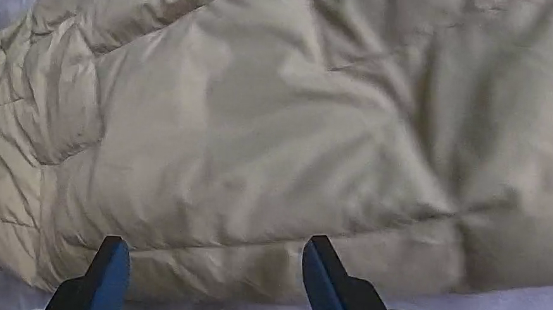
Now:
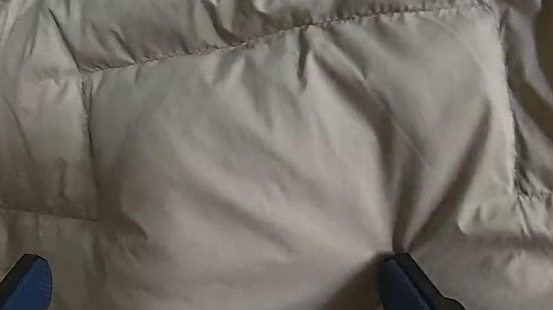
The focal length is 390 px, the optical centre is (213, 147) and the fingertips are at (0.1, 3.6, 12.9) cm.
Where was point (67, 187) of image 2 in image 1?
[86, 125]
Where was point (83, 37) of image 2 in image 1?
[93, 36]
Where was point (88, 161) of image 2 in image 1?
[97, 106]
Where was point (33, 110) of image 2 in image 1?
[70, 82]
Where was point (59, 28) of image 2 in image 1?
[82, 33]
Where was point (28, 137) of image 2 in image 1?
[68, 102]
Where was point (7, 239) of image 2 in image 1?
[56, 186]
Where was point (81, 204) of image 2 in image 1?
[92, 133]
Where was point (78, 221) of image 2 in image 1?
[91, 147]
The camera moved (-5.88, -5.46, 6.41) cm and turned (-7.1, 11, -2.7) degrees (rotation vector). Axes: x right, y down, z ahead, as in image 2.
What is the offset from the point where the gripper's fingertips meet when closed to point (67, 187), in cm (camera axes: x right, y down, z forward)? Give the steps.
In image 1: (86, 125)
Lens distortion: small
With the camera's turn undone = (86, 125) rotated by (7.1, -11, 2.7) degrees = (-4, 63)
Parallax in y = 63 - 187 = -124 px
Pixels from centre = 63 - 147 = -84 px
Depth = (focal length * move down - pixels from centre * move ahead) / parallax = (390 * (-5.46) - (-84) * 6.41) / (-124) = (-2129.4 - (-538.44)) / (-124) = -1590.96 / (-124) = 12.8 cm
Right of the camera ≈ -5.1 cm
Down from the camera ≈ 1.4 cm
From the fingertips = (right, down, depth) - fingertips = (-5.1, 1.4, 12.8) - (0.1, 3.6, 12.9) = (-5.2, -2.2, -0.1) cm
Is that point where the fingertips would close? no
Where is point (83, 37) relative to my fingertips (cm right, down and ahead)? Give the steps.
In image 1: (93, 36)
Lens distortion: large, but it mostly cancels out here
With the camera's turn undone = (93, 36) rotated by (7.1, -11, 2.7) degrees = (4, -39)
Parallax in x = 4 - 83 = -79 px
Pixels from centre = 4 - 213 = -209 px
Depth = (focal length * move right - pixels from centre * move ahead) / parallax = (390 * (-5.88) - (-209) * 6.41) / (-79) = (-2293.2 - (-1339.69)) / (-79) = -953.51 / (-79) = 12.1 cm
Right of the camera ≈ -4.3 cm
Down from the camera ≈ -3.6 cm
From the fingertips = (right, down, depth) - fingertips = (-4.3, -3.6, 12.1) - (0.1, 3.6, 12.9) = (-4.4, -7.2, -0.8) cm
Is that point where the fingertips would close? no
